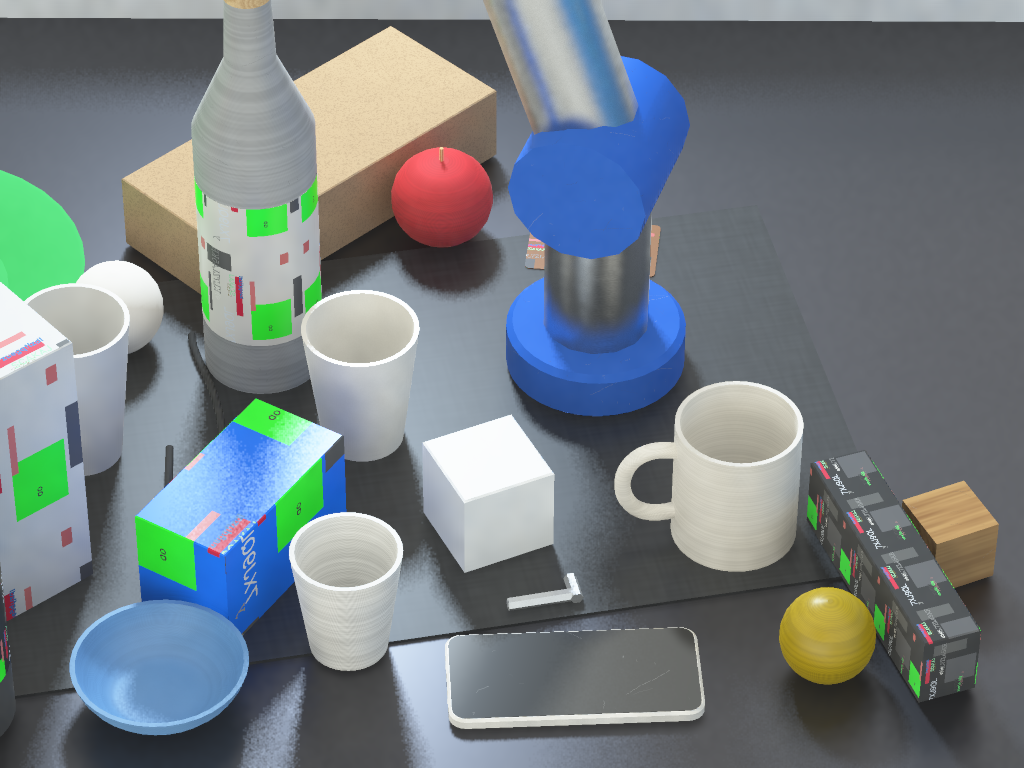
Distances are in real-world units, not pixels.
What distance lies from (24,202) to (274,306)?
25.2cm

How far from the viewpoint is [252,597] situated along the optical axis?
2394 mm

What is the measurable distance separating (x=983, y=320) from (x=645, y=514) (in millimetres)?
313

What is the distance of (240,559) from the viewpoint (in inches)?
93.01

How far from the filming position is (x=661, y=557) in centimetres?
245.4

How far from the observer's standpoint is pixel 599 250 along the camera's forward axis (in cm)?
246.7

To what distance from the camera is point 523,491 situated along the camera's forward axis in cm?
242.1

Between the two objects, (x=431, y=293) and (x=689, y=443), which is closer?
(x=689, y=443)

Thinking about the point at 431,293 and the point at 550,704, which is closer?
the point at 550,704

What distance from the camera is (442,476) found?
2.43 metres

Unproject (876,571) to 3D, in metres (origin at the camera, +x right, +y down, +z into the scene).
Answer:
(0.215, 0.111, 2.380)

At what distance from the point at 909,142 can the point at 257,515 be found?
24.80 inches

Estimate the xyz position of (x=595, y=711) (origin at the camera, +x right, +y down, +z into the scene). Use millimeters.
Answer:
(49, 190, 2348)

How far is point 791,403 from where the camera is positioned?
243.1 cm

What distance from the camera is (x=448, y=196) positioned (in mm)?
2635

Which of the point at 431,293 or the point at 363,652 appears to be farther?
the point at 431,293

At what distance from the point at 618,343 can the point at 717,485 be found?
0.17 metres
